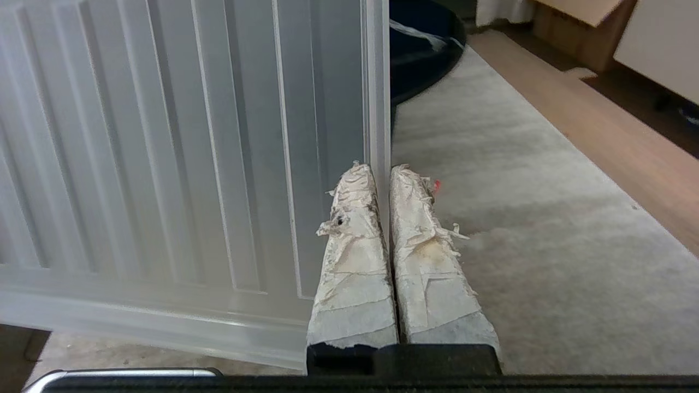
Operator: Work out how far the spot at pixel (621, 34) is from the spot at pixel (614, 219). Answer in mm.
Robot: about 911 millimeters
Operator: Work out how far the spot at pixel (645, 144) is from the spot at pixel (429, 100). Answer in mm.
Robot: about 753 millimeters
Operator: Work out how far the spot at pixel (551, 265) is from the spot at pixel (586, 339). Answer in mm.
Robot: about 184 millimeters
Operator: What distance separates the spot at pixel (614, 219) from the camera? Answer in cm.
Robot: about 93.7 centimeters
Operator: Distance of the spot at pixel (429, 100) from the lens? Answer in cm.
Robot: about 145.7 centimeters
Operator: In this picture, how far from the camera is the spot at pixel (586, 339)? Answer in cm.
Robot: about 71.5 centimeters
